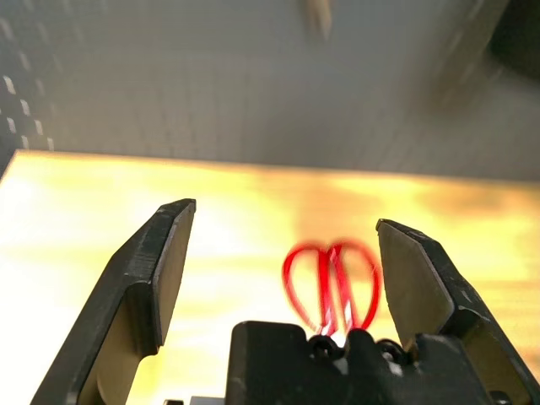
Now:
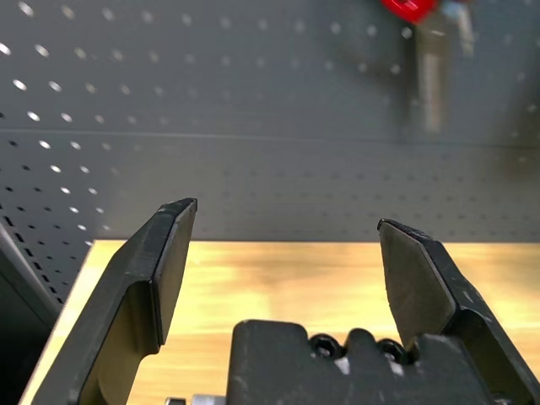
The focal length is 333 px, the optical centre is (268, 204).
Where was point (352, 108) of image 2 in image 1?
[238, 37]
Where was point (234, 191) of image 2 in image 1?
[135, 118]
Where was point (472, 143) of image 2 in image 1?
[377, 77]
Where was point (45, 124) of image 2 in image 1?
out of view
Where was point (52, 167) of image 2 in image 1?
out of view
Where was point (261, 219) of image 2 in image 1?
[171, 146]
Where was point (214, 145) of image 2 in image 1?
[100, 73]
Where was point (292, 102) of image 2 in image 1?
[170, 29]
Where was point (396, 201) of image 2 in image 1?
[306, 132]
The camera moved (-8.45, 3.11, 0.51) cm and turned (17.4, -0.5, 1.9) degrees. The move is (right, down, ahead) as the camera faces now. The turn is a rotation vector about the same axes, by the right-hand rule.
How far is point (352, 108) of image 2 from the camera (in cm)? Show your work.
In image 1: (238, 37)
Lens distortion: small
Corrected for the turn = (238, 37) rotated by (-17.4, 0.5, -1.9) degrees = (240, 151)
Parallax in x = 240 - 352 = -112 px
Pixels from centre = 240 - 268 = -28 px
Depth = (focal length · move right - pixels from centre · move ahead) / parallax = (333 · (-8.45) - (-28) · 0.51) / (-112) = (-2813.85 - (-14.28)) / (-112) = -2799.57 / (-112) = 25.0 cm
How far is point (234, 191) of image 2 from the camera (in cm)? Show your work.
In image 1: (135, 118)
Lens distortion: small
Corrected for the turn = (135, 118) rotated by (-17.4, 0.5, -1.9) degrees = (141, 225)
Parallax in x = 141 - 234 = -93 px
Pixels from centre = 141 - 268 = -127 px
Depth = (focal length · move right - pixels from centre · move ahead) / parallax = (333 · (-8.45) - (-127) · 0.51) / (-93) = (-2813.85 - (-64.77)) / (-93) = -2749.08 / (-93) = 29.6 cm
